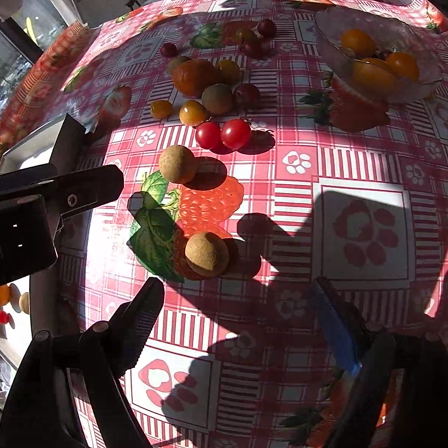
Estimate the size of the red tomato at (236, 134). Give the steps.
Real size ≈ 2.0 cm
Opposite edges: (222, 128), (249, 139)
Apparent size = √((249 − 222)² + (139 − 128)²) = 29 px
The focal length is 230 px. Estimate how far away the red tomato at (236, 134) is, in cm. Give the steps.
Depth = focal length × real size / apparent size = 230 × 2.0 / 29 = 15.9 cm
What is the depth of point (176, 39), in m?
0.228
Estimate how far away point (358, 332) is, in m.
0.067
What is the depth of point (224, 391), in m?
0.120
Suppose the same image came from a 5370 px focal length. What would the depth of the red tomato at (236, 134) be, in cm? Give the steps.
Depth = focal length × real size / apparent size = 5370 × 2.0 / 29 = 370.3 cm
